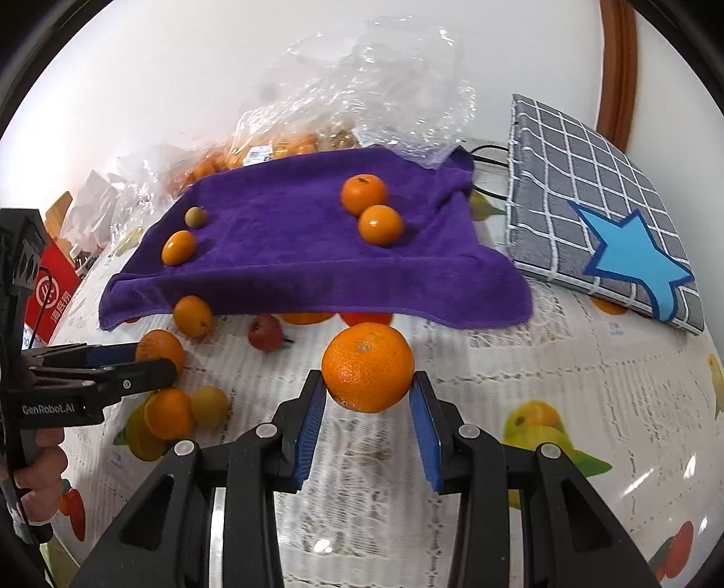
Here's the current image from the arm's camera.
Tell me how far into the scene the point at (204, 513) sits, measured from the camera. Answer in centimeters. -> 4.8
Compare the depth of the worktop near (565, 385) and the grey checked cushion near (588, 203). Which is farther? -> grey checked cushion
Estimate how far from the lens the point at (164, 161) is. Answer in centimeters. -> 33.0
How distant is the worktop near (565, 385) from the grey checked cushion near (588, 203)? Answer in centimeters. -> 20.9
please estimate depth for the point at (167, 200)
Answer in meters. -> 0.344
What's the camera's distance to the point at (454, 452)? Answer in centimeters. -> 7.0
